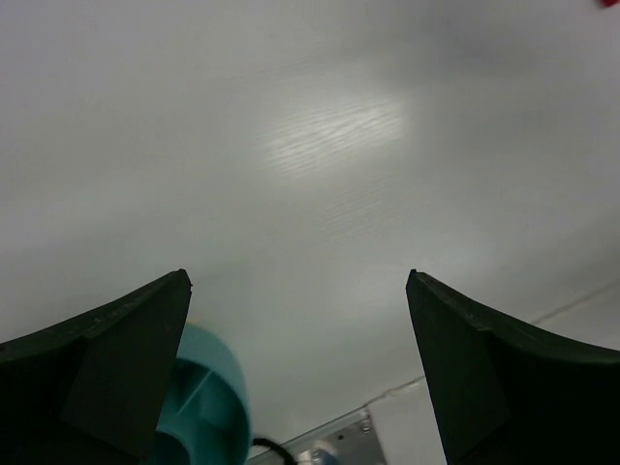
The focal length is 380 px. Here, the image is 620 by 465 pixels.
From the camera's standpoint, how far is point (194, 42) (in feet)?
1.13

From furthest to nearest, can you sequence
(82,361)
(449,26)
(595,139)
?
(595,139) > (449,26) > (82,361)

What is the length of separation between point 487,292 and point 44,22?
516mm

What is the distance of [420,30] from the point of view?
0.39m

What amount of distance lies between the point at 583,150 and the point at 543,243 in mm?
123

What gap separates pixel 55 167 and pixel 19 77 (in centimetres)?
7.8

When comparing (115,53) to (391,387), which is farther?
(391,387)

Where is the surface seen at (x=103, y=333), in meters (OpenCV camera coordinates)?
(-0.050, 0.024, 0.089)

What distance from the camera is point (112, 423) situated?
3.68 inches

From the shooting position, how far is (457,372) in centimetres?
9.9

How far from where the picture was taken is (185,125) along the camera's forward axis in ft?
1.15

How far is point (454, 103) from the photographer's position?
0.41m

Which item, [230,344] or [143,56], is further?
[230,344]

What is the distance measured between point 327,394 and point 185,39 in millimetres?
385

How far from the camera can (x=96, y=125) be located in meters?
0.33

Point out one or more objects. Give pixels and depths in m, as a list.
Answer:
- bowl (218,402): 0.364 m

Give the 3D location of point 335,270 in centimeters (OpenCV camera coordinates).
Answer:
(2.3, 4.0, 40.2)

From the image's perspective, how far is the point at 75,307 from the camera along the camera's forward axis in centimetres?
34.7
